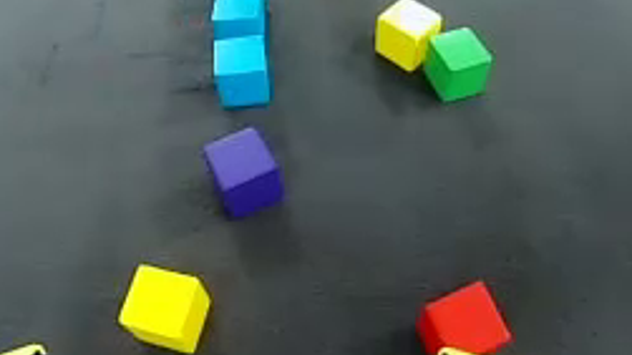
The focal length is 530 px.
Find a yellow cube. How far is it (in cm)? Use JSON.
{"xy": [167, 305], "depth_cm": 23.0}
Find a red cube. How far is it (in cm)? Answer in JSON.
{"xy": [467, 321], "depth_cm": 20.7}
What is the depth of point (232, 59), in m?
0.309
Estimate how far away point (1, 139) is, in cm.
33.9
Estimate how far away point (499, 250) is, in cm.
25.1
